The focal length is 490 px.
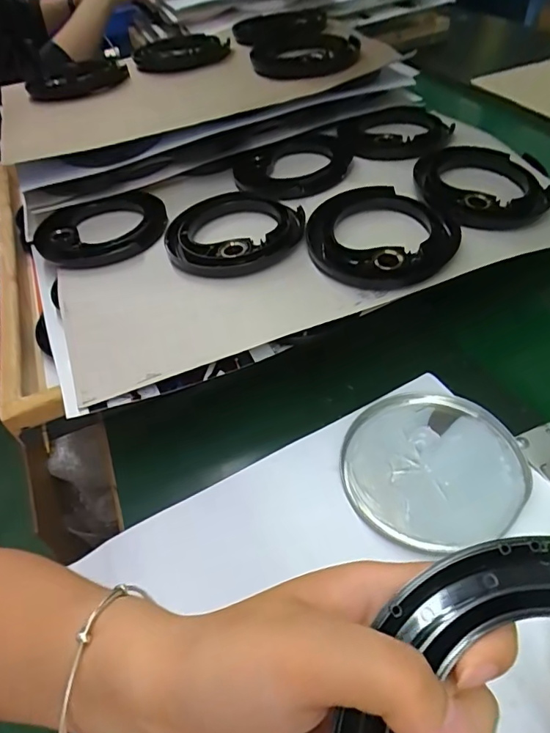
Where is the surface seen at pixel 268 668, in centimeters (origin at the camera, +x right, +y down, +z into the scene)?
(-0.2, 8.6, 13.8)

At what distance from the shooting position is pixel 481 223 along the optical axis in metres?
0.44

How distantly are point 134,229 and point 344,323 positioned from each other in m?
0.24

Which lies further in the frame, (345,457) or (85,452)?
(85,452)

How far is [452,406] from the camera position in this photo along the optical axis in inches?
15.73

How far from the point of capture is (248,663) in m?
0.14

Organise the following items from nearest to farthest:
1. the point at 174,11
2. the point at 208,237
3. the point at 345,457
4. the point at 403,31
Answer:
the point at 345,457, the point at 208,237, the point at 174,11, the point at 403,31

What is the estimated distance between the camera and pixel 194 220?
503 mm

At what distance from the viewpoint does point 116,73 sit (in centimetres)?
63.0

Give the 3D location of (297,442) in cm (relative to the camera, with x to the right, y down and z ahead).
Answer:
(1.8, 6.2, 39.6)

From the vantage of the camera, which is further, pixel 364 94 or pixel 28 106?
pixel 28 106

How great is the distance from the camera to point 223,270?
1.387 ft

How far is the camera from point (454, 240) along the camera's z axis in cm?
42.4

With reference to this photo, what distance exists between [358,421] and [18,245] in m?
0.49

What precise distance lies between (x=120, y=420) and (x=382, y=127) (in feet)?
1.43

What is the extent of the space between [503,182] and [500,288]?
3.99 inches

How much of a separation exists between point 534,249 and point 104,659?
1.419ft

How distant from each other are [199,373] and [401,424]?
6.56 inches

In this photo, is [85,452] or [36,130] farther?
[85,452]

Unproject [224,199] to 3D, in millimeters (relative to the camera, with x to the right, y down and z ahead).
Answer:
(-53, -174, 507)

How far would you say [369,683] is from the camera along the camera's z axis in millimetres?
129

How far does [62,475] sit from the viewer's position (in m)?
0.92

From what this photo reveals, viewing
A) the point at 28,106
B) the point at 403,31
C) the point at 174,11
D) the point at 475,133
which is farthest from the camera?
the point at 403,31
